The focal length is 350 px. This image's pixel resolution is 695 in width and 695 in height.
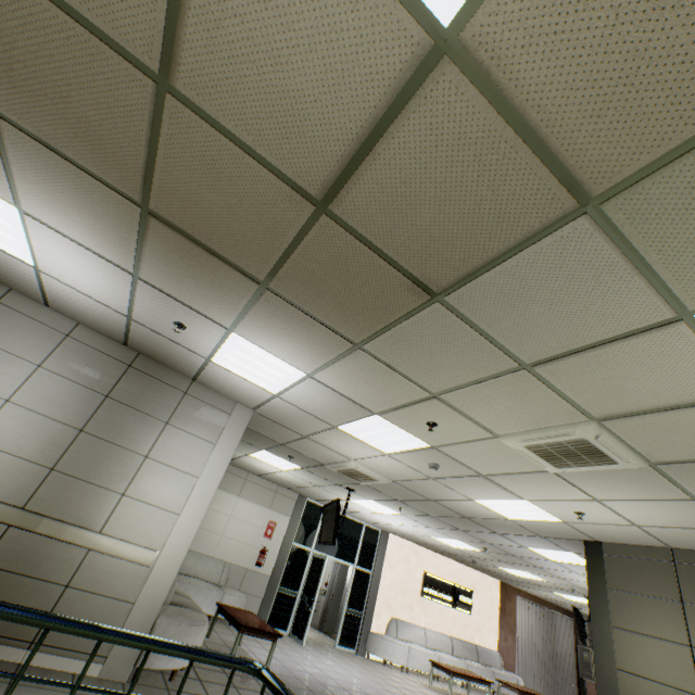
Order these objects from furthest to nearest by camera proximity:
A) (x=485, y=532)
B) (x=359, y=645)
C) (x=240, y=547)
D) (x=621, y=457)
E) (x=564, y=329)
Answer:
(x=359, y=645) → (x=240, y=547) → (x=485, y=532) → (x=621, y=457) → (x=564, y=329)

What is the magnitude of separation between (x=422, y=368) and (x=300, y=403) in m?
2.11

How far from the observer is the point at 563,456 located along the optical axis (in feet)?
12.3

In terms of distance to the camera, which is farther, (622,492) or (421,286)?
(622,492)

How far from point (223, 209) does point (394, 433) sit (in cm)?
347

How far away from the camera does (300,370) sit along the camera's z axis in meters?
4.00

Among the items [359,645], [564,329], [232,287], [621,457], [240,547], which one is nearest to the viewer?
[564,329]

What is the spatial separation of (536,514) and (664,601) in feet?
6.06

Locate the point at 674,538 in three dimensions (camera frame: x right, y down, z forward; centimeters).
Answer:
(460, 268, 489)

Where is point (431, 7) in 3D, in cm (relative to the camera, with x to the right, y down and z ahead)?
(31, -127, 129)

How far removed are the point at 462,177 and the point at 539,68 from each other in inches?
19.4

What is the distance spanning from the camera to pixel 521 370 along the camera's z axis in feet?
9.37

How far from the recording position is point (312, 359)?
3.69m

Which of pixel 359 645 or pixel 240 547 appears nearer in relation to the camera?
pixel 240 547

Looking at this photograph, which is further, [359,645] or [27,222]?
[359,645]

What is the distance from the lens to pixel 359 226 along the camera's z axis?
216cm

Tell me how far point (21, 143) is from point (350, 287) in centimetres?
247

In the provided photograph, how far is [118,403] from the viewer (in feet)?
15.1

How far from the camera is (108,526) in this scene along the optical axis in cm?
413

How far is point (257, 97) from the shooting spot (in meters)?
1.72

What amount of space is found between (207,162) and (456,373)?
2.50m

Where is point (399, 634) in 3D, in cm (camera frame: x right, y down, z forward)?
(155, 863, 1045)

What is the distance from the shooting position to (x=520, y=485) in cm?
493
